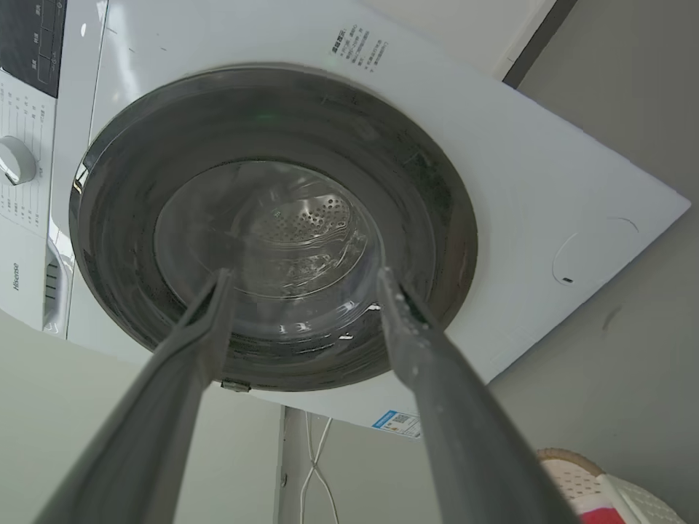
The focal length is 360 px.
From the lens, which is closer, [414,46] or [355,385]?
[414,46]

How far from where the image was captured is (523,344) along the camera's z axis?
626 millimetres

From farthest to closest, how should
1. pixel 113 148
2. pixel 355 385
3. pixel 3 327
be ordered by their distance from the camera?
pixel 3 327 > pixel 355 385 > pixel 113 148

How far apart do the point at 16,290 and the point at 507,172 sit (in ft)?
2.274

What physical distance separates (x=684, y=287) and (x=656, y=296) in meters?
0.034

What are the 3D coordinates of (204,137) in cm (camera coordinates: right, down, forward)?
(-13.9, -12.0, 32.9)

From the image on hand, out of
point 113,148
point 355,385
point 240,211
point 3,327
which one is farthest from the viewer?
point 3,327

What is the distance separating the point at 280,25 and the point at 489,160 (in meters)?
0.259

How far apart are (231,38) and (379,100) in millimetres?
151

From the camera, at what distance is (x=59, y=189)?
0.389 metres

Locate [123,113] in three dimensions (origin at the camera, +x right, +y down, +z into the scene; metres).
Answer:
(-0.203, -0.135, 0.297)

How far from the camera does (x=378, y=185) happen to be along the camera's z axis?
0.383 m

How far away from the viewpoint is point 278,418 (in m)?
1.459

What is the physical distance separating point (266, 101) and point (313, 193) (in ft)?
0.552

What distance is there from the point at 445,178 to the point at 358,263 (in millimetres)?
194

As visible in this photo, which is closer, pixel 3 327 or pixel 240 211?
pixel 240 211

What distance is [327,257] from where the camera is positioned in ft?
1.761

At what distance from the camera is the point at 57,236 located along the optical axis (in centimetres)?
42.3

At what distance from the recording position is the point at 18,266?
44.9 cm

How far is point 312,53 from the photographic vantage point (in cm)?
33.1

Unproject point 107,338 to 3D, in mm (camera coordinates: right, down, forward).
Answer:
(-387, 123, 529)

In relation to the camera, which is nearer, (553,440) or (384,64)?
(384,64)

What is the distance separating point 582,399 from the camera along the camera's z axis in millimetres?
562
